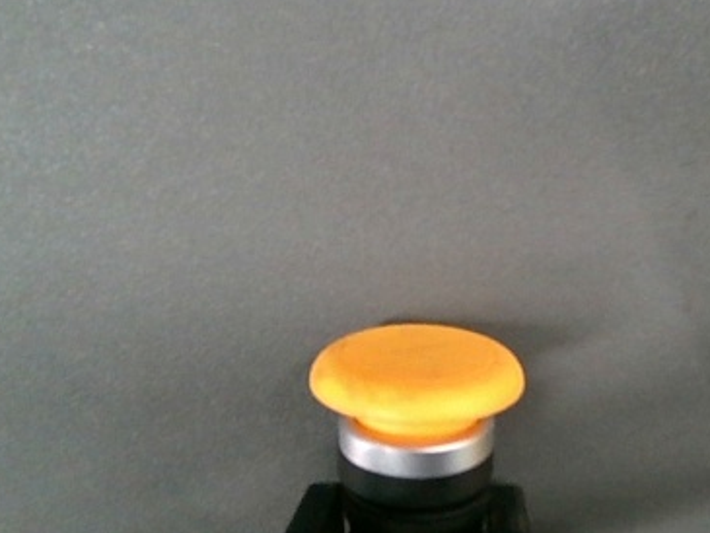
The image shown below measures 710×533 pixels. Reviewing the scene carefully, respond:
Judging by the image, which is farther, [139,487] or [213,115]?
[139,487]

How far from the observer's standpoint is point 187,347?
0.16 meters

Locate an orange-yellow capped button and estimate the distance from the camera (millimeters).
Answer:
(415, 380), 132 millimeters

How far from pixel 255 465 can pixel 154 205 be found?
6.0 cm

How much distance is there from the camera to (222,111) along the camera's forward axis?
0.493 ft

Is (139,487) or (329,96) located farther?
(139,487)

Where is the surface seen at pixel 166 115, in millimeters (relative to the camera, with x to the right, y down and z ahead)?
(-36, -29, 152)

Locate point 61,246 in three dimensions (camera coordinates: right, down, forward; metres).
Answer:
(-0.059, -0.004, 0.160)

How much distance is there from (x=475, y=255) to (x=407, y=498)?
49 mm

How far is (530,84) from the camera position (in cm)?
14.2

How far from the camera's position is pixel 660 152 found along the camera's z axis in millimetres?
142

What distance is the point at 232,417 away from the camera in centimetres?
16.5

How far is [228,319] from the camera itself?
6.30 inches

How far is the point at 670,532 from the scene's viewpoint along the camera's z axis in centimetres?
16.0

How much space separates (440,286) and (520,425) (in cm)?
3.5

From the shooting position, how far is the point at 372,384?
0.434 feet

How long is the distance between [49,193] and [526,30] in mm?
99

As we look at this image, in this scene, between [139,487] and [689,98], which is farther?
[139,487]
